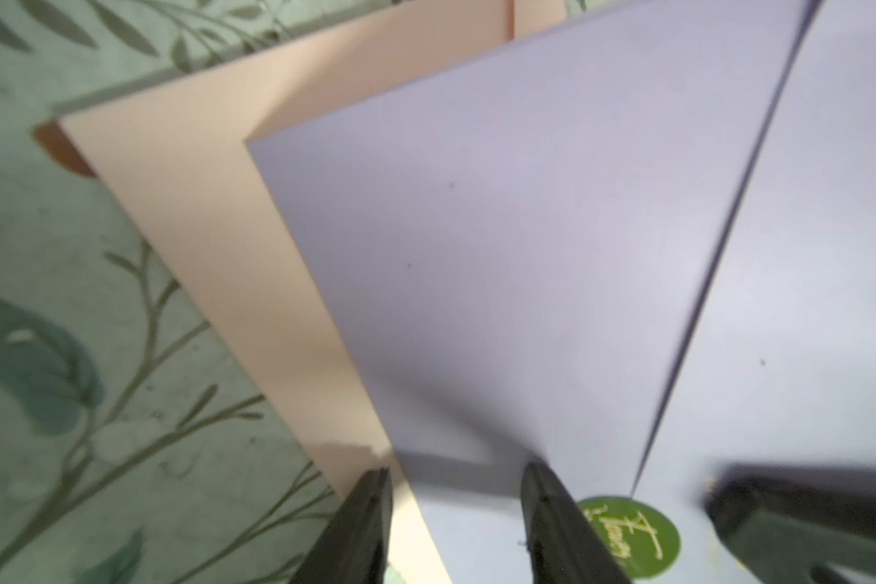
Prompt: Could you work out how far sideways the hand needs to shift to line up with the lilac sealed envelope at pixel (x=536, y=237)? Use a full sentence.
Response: The side-to-side move that centers the gripper on the lilac sealed envelope at pixel (x=536, y=237) is 0.013 metres right.

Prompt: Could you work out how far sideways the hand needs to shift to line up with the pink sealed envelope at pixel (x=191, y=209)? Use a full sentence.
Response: The side-to-side move that centers the gripper on the pink sealed envelope at pixel (x=191, y=209) is 0.049 metres left.

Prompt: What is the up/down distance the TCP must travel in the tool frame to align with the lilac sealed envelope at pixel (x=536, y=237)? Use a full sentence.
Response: In the end effector frame, the vertical misalignment between the approach axis and the lilac sealed envelope at pixel (x=536, y=237) is 0.063 metres up.

